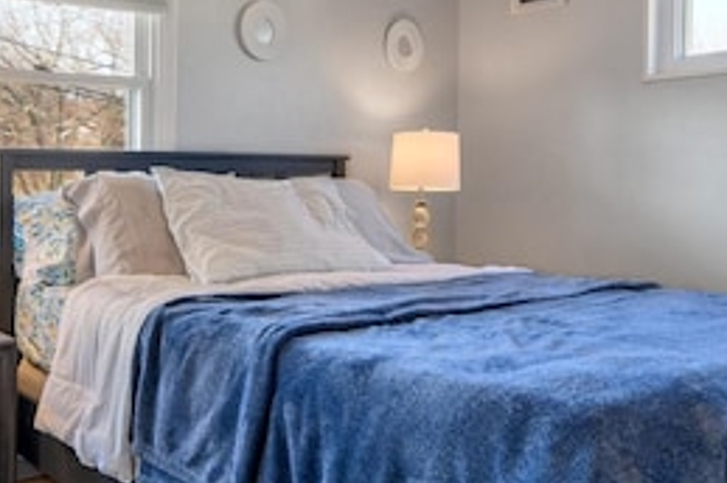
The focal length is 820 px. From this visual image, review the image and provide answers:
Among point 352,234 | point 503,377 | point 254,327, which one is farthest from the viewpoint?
point 352,234

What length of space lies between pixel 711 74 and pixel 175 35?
7.16 feet

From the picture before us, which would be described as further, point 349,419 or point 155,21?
point 155,21

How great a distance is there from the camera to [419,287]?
8.43ft

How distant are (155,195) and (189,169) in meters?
0.55

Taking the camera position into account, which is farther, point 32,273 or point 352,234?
point 352,234

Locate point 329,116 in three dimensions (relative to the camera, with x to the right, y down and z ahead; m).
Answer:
(-0.18, -0.59, 3.95)

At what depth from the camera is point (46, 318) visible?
2.52 metres

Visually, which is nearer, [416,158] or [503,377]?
[503,377]

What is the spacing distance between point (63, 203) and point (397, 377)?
162cm

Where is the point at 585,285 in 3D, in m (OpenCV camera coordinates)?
(0.66, 0.14, 2.77)

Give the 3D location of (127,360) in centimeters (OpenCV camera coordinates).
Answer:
(-61, 31, 203)

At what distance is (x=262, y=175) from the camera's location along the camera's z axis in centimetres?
357

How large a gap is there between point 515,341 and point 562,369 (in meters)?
0.27

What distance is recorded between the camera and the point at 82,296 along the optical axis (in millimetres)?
2312

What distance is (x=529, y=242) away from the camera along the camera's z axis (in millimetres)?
4305

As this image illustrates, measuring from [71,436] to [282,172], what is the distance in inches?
69.1

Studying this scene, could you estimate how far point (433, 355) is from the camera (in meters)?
1.63

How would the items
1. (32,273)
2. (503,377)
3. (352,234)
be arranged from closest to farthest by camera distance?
(503,377)
(32,273)
(352,234)

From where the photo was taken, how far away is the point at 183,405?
6.09 ft

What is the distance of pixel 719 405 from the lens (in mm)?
1543

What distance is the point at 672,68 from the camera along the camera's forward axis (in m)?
3.81

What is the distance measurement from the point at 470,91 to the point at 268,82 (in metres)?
1.27
